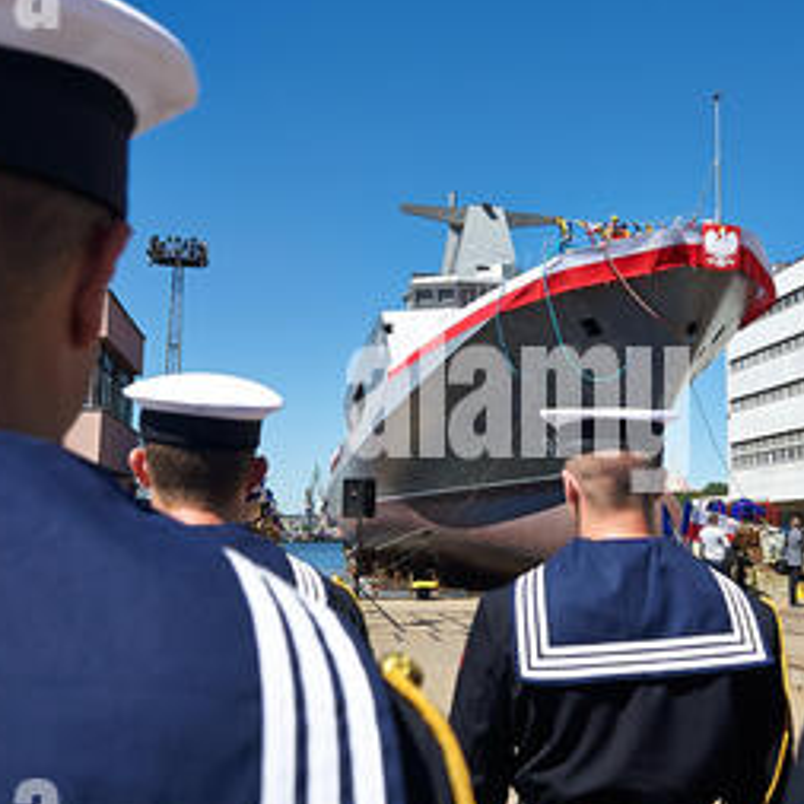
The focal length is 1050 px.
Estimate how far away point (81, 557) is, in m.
0.790
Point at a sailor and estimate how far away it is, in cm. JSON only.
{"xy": [624, 691], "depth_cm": 171.3}
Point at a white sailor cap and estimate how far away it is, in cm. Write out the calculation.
Location: (204, 411)
Edges: (128, 395), (278, 411)
Span in pixels = √((278 − 128)² + (411 − 395)²) = 151 px
Real span ≈ 30.6 cm
Distance from the camera = focal length × real span ÷ span in pixels = 1050 × 30.6 ÷ 151 = 212.8 cm
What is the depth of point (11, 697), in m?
0.753
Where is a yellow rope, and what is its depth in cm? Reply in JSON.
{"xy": [783, 729], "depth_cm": 183.0}
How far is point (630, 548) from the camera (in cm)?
184.7
